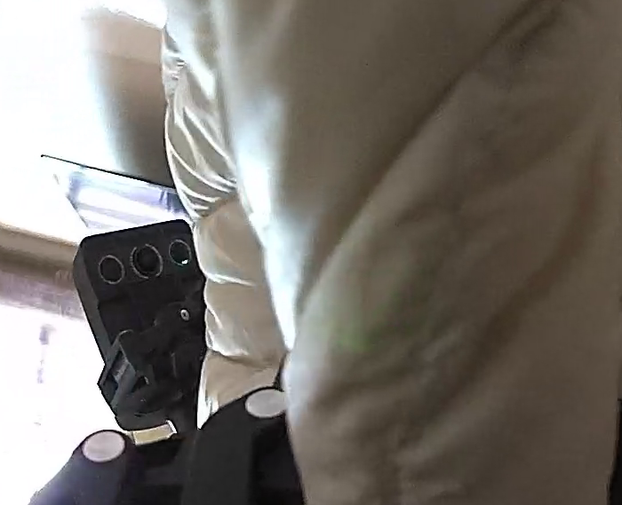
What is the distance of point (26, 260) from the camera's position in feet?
9.574

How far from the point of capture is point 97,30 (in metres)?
0.784

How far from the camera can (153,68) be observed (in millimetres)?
888

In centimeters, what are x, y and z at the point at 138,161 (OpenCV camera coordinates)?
(-44.3, -21.5, 132.2)

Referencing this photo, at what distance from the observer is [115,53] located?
33.44 inches

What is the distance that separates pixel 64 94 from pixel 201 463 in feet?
3.676

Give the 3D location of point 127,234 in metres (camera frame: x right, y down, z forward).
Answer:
(-0.110, -0.008, 0.314)

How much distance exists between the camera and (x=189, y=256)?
0.336m

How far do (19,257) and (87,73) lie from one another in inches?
94.93

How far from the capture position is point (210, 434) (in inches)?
3.08

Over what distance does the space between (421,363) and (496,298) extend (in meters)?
0.010

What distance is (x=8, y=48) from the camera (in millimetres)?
849

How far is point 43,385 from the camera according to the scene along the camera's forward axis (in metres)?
3.077

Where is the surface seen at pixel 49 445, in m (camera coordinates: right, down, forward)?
(-1.720, 1.264, 3.078)

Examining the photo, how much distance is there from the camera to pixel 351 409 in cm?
6.0

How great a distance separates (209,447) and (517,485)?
0.043 metres

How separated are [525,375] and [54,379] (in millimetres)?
3550
